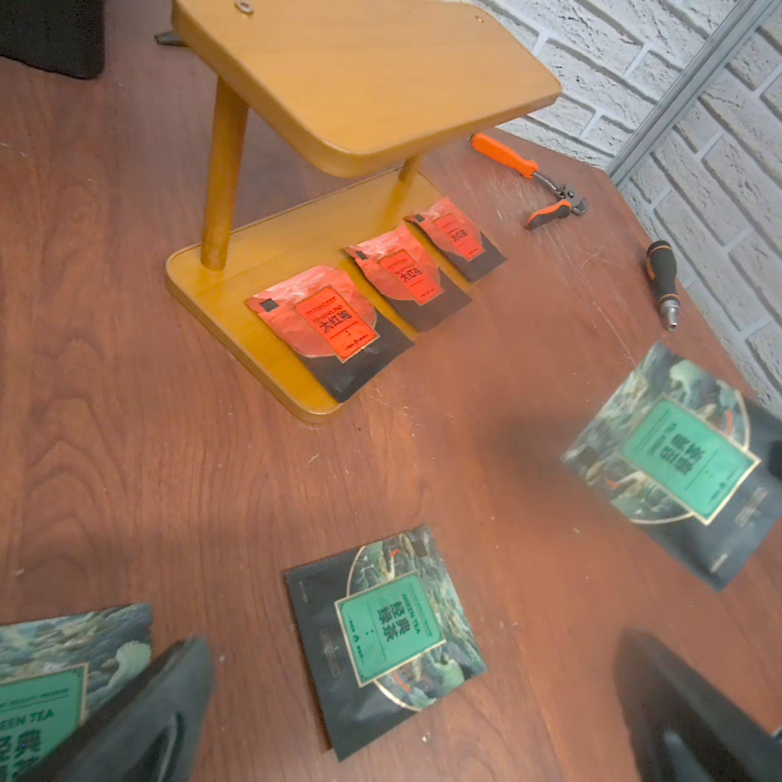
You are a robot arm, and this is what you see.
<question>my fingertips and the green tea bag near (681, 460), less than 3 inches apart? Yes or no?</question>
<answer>No.</answer>
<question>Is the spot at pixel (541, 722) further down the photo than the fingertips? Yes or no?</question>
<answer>Yes.</answer>
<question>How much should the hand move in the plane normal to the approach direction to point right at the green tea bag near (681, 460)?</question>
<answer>Right 4.8 inches / down 1.0 inches.</answer>
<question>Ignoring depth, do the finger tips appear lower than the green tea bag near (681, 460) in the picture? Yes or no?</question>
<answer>Yes.</answer>
